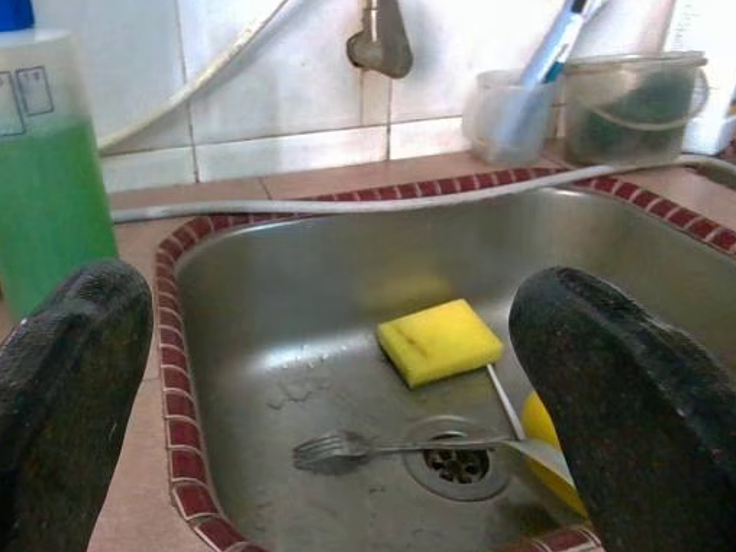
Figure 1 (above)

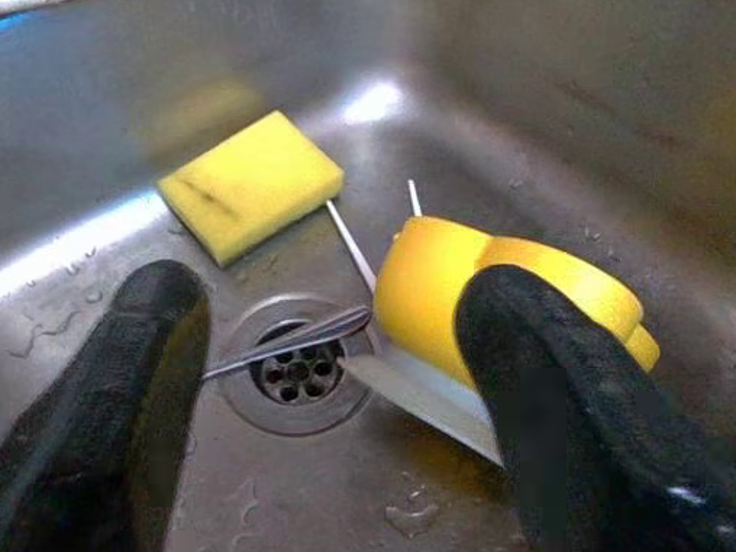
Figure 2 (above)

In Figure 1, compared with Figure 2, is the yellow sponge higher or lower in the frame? lower
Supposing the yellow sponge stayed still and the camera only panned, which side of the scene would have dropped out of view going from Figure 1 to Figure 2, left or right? left
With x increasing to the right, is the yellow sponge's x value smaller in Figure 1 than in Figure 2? no
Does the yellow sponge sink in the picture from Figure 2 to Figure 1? yes
